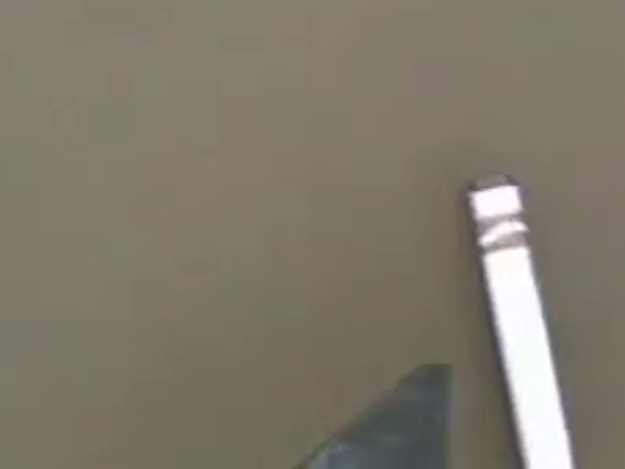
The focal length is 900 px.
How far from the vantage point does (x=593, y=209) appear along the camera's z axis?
16.4 centimetres

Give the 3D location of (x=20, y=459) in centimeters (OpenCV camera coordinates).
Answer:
(-5.1, 4.0, 16.9)

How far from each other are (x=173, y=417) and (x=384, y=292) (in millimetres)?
44

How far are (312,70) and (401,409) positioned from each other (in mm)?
92

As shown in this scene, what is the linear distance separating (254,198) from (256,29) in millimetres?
31

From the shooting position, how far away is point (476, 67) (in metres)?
0.17

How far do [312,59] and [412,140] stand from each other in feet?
0.08

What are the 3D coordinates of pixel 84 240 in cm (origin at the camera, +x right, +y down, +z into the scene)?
(-4.0, 0.1, 16.9)

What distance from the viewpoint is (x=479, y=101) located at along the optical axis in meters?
0.17

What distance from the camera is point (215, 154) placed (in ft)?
0.55

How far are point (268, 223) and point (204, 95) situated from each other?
26 mm

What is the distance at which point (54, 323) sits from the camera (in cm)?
16.9

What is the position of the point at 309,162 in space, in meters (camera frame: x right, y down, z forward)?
(0.000, -0.013, 0.167)

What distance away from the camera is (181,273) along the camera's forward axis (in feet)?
0.55

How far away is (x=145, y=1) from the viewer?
6.68 inches

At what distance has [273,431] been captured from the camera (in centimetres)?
16.6

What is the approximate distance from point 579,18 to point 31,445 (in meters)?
0.13

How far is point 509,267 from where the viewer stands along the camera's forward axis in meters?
0.16
